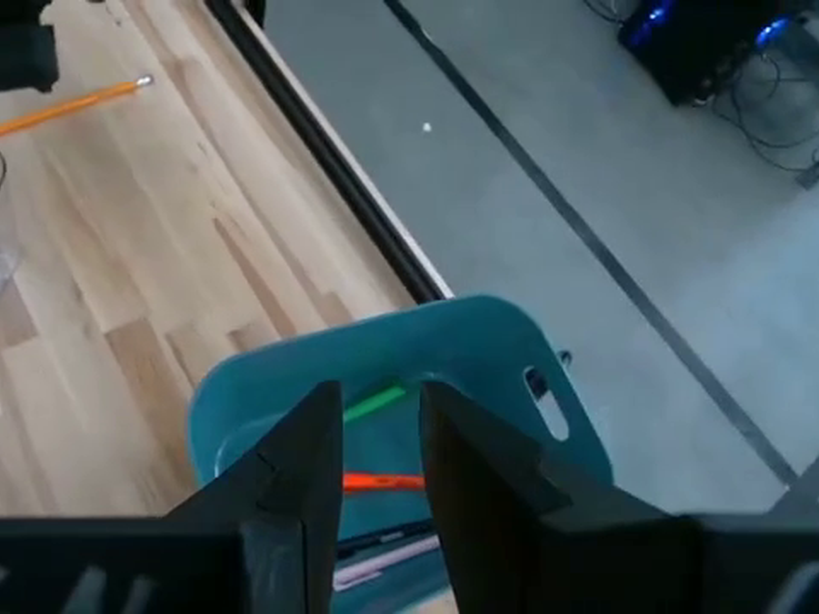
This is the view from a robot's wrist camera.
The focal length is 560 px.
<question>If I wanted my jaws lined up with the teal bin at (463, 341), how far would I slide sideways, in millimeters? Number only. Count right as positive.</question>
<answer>98</answer>
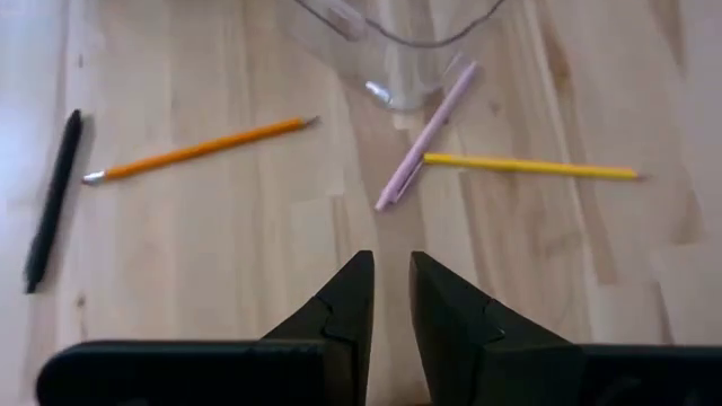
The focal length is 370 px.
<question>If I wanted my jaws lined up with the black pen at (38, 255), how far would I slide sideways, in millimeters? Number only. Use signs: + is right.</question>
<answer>-255</answer>
